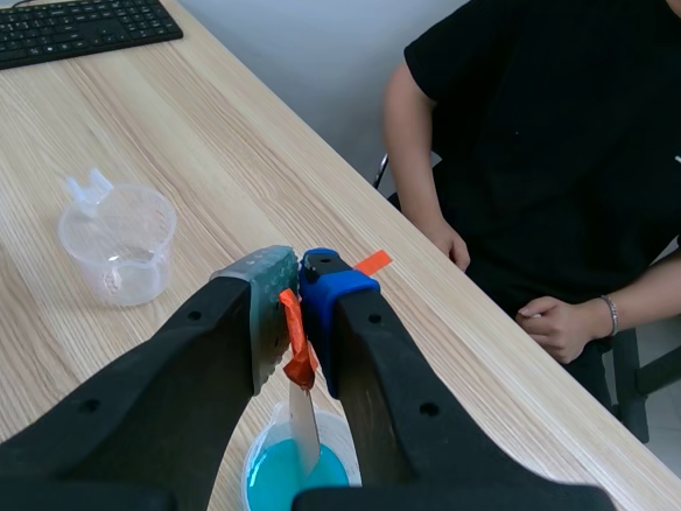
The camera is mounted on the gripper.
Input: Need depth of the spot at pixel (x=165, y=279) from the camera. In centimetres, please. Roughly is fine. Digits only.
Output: 44
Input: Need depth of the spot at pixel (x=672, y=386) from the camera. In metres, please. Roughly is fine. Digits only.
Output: 1.41
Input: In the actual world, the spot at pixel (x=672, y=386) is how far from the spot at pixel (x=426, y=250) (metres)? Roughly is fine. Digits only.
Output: 1.34
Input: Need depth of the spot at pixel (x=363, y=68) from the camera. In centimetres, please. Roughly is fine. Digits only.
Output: 90
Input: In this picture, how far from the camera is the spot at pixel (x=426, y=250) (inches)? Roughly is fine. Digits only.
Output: 22
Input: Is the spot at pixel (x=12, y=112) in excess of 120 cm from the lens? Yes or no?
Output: No.
